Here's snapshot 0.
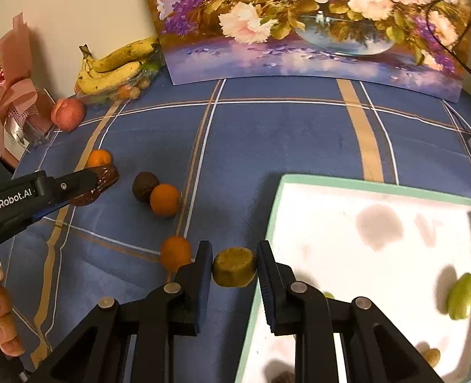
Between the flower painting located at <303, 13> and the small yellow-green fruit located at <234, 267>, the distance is 13.3 in.
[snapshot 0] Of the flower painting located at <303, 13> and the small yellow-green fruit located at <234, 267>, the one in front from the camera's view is the small yellow-green fruit.
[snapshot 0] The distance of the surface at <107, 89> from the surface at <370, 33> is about 18.8 in.
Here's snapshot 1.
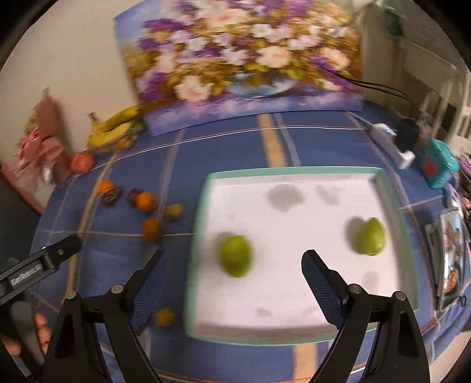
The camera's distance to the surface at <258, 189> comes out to 10.9 in.
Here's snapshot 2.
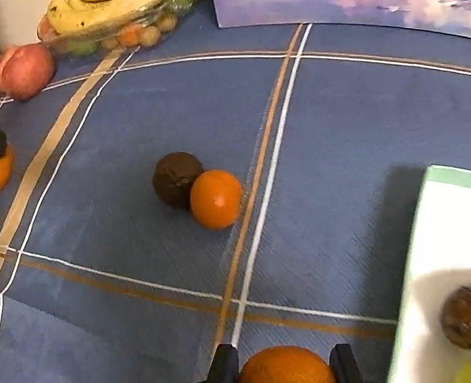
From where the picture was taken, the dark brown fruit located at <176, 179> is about 9.0 in away.
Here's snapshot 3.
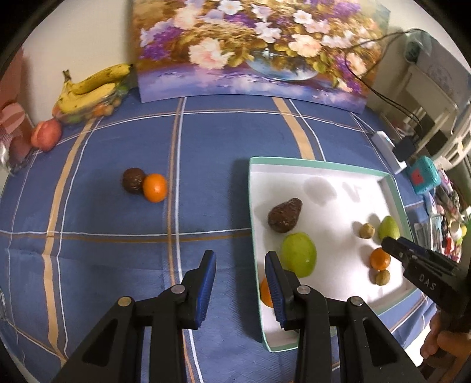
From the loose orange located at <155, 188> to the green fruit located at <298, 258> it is 7.0 in.
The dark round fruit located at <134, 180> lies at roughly 7.9 in from the camera.
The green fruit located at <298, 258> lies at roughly 6.8 in from the camera.
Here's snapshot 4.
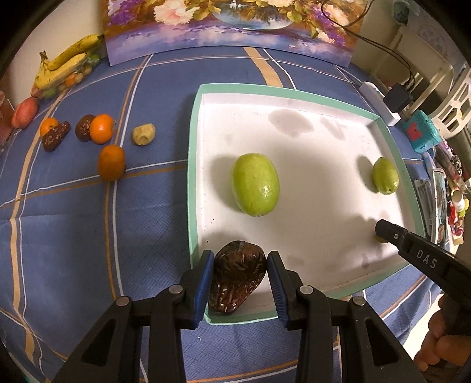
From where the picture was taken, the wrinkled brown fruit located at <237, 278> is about 4.4 in away.
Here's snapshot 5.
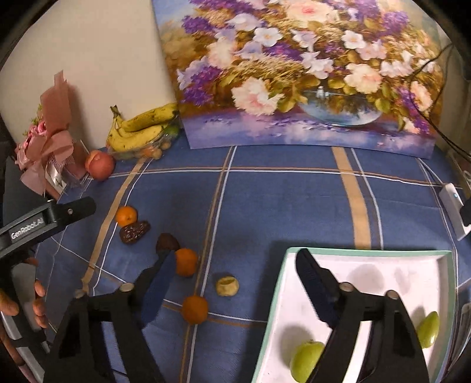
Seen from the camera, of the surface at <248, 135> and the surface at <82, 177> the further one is the surface at <82, 177>.
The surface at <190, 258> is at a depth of 8.1 in.
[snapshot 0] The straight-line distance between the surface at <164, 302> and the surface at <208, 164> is 7.9 in.
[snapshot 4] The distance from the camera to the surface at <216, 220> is 6.0 in.
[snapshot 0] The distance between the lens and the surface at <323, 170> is 8.8 in.
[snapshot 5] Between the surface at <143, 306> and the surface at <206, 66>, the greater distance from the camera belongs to the surface at <206, 66>.
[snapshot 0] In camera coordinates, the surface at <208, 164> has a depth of 10.1 in.
